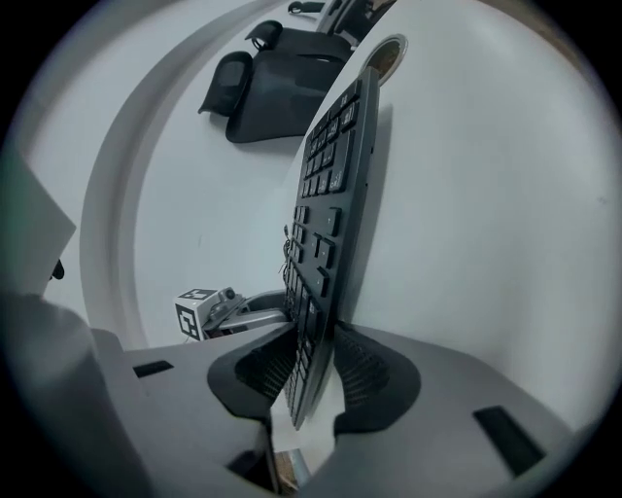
[INFO] distance camera to the surface at (237, 313) (centimeters): 19.5
[INFO] deeper of the surface at (294, 152) and the surface at (354, 132): surface at (294, 152)
[INFO] straight-line distance the surface at (294, 152) to the surface at (237, 313) (centimeters): 64.3
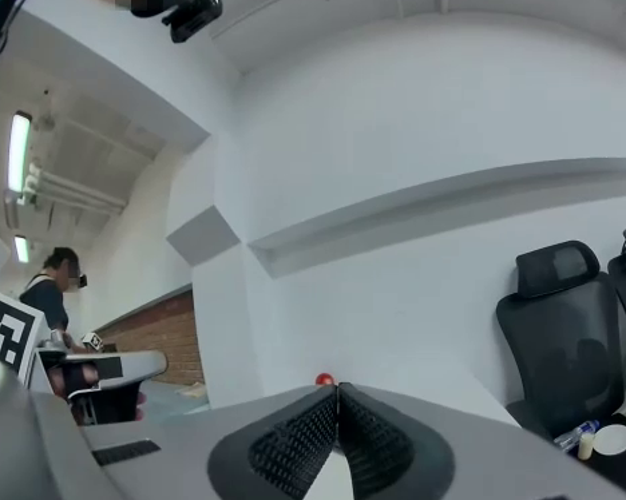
[INFO] distance camera to the surface at (369, 185) (centimeters): 80.1
[INFO] deeper of the surface at (151, 233) and the surface at (234, 306): surface at (151, 233)
[INFO] straight-line distance the surface at (288, 277) to the surface at (234, 306) (centimeters): 30.2
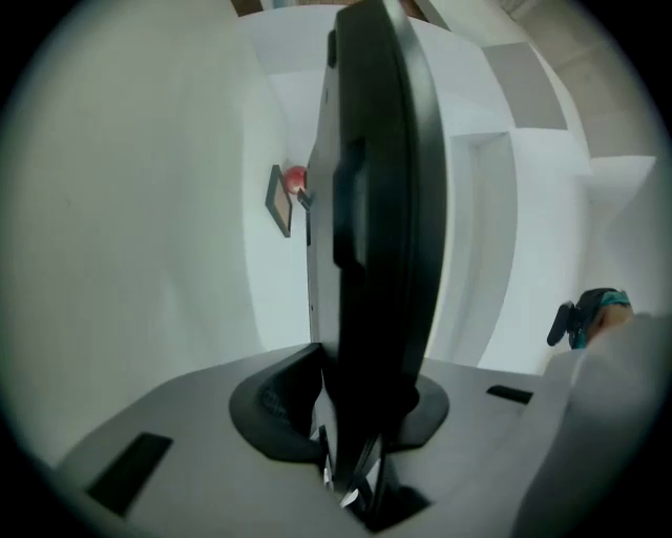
[INFO] distance camera to the surface at (459, 140) (centimeters): 39.2
[INFO] deeper of the surface at (470, 335) and the surface at (290, 207): surface at (470, 335)
[INFO] straight-line distance the surface at (274, 179) to the surface at (290, 207) (centimeters): 10.5
